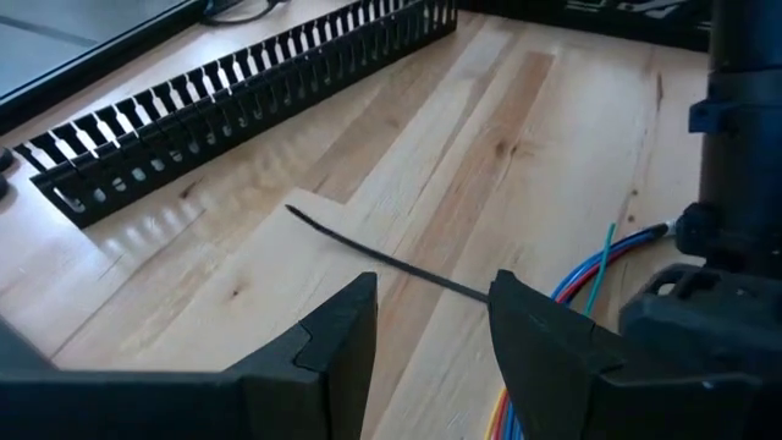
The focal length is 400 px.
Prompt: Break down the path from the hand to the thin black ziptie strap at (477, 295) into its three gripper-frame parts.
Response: Right: 38 mm, down: 61 mm and forward: 104 mm

